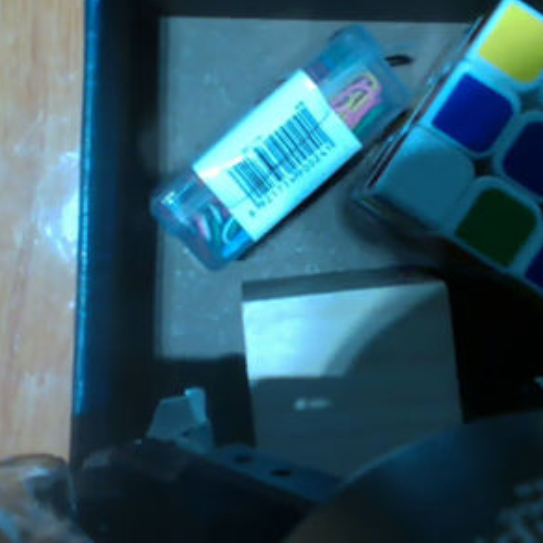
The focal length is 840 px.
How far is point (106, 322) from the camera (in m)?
0.20
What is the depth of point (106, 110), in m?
0.20
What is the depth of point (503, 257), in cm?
19.5
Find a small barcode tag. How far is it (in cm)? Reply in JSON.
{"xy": [289, 144], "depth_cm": 20.1}
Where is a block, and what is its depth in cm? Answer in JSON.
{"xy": [542, 151], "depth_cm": 19.6}
